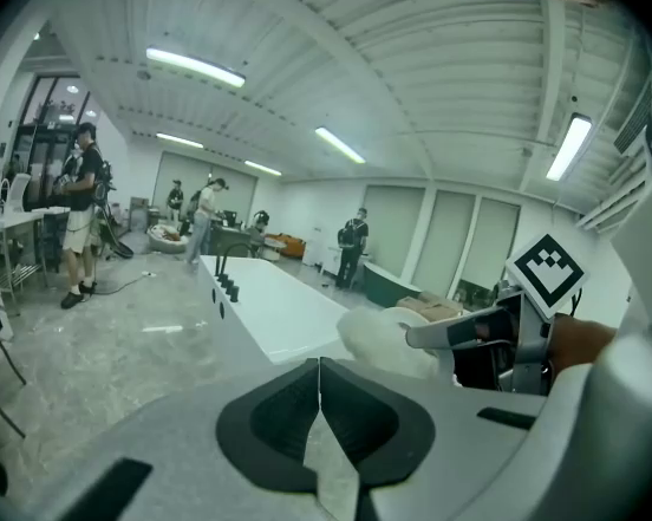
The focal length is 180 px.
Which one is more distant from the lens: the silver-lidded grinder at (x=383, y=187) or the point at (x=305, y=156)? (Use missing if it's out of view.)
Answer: missing
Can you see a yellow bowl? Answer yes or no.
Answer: no
